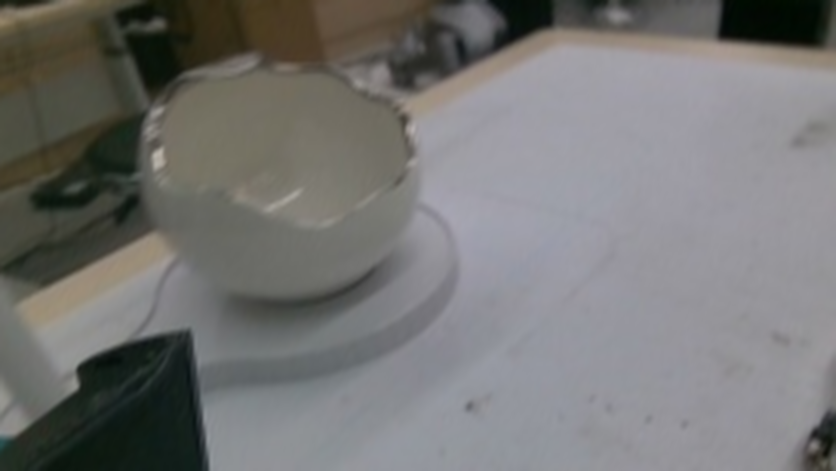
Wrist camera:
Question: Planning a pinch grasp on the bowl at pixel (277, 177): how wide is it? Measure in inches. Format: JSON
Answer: {"value_in": 5.0}

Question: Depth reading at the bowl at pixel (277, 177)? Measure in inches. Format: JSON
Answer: {"value_in": 15.0}

